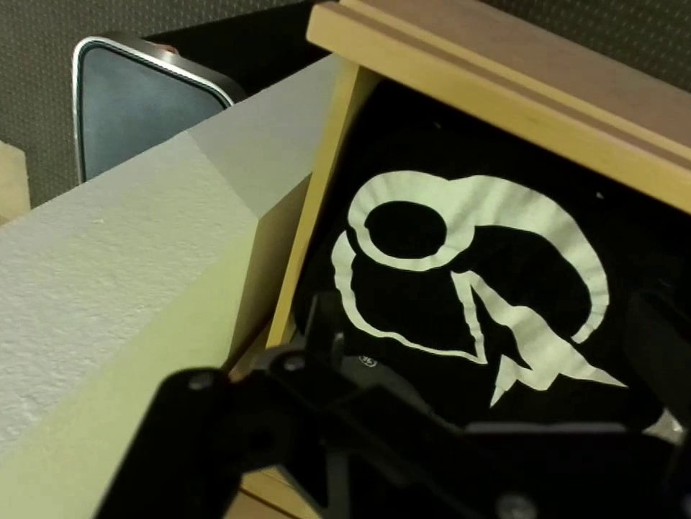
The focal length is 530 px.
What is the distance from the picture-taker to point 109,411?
1.158 ft

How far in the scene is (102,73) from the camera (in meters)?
0.762

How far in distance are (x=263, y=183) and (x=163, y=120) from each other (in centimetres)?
34.3

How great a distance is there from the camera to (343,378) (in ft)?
0.359

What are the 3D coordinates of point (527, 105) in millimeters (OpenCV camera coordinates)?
(96, -81, 271)

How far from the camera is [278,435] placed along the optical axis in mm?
116

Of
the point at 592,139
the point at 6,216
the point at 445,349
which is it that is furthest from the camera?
the point at 6,216

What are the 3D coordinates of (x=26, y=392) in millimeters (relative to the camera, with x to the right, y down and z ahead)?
(-170, 71, 298)

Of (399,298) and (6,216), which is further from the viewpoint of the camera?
(6,216)

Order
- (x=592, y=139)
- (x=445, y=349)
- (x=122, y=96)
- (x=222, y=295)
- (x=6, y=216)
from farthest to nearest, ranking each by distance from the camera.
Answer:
(x=6, y=216) → (x=122, y=96) → (x=222, y=295) → (x=445, y=349) → (x=592, y=139)

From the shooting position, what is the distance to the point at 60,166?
5.865ft

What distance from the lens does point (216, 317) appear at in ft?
1.496

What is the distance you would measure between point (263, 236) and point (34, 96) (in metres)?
1.539

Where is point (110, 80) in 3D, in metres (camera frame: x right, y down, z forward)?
(-0.324, -0.248, 0.763)

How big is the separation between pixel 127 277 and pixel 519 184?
0.269m

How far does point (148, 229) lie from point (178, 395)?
335mm

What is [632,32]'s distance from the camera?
1.061m

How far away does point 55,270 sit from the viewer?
36.2 centimetres

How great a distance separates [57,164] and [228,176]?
154.3 centimetres

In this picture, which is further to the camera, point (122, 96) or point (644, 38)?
point (644, 38)

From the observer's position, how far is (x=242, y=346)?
56.1 centimetres
